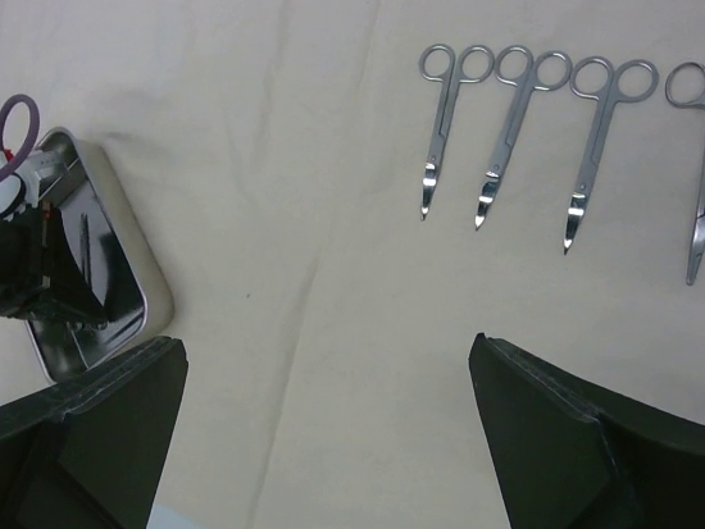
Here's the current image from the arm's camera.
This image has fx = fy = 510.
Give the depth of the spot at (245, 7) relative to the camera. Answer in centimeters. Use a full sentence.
The spot at (245, 7) is at a depth of 46.6 centimetres.
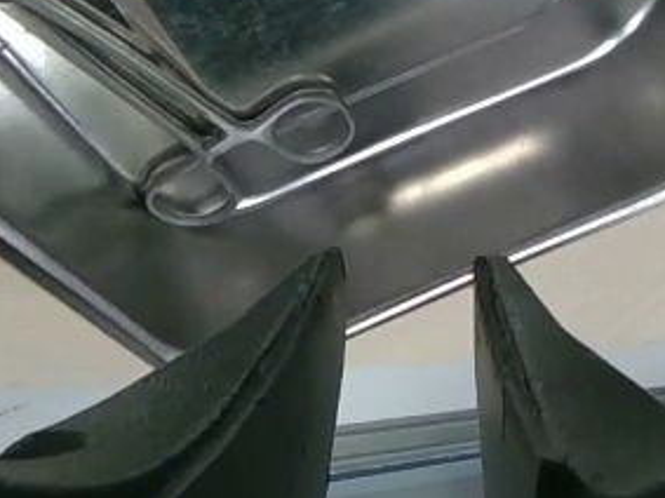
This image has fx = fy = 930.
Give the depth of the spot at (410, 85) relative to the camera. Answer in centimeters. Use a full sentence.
The spot at (410, 85) is at a depth of 23.0 centimetres.
